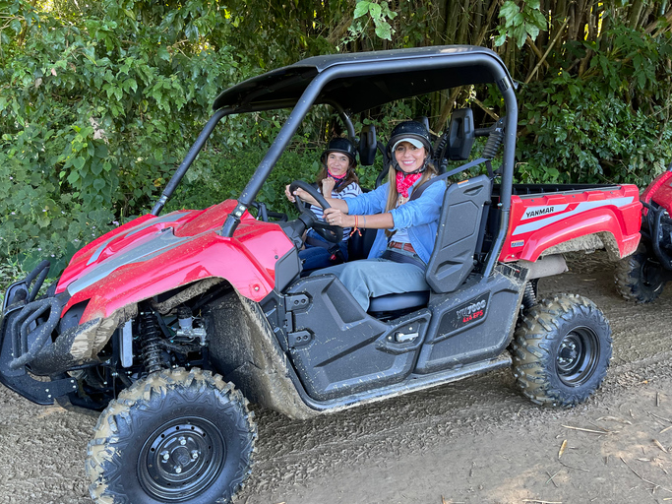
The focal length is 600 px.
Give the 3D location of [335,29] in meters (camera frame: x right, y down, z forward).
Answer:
(-0.01, -2.39, 6.44)

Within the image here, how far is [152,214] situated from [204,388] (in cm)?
119

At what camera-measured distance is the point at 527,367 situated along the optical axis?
316 cm

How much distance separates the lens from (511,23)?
124 inches

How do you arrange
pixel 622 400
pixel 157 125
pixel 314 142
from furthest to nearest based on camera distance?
pixel 314 142 → pixel 157 125 → pixel 622 400

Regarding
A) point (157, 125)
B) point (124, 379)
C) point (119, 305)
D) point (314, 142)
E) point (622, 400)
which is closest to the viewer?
point (119, 305)

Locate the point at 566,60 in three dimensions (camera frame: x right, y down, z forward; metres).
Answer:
(2.84, -2.36, 7.42)

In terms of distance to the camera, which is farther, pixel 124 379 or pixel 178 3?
pixel 178 3

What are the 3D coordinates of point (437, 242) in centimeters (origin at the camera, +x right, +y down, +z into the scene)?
(46, -4, 273)

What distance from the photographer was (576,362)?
3.41 metres

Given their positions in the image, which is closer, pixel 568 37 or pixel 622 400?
pixel 622 400

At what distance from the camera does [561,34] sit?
7533 millimetres

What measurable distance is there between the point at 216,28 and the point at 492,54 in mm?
2575

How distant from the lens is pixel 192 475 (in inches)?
95.0

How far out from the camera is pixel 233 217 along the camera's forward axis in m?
2.30

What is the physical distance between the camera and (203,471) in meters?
2.44

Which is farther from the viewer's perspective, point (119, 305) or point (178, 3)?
point (178, 3)

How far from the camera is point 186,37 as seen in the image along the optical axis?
417cm

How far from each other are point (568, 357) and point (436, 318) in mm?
1043

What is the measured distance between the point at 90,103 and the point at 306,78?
2084 millimetres

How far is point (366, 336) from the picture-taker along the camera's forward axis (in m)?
2.66

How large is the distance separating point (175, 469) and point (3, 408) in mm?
1492

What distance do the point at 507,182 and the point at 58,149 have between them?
12.0ft
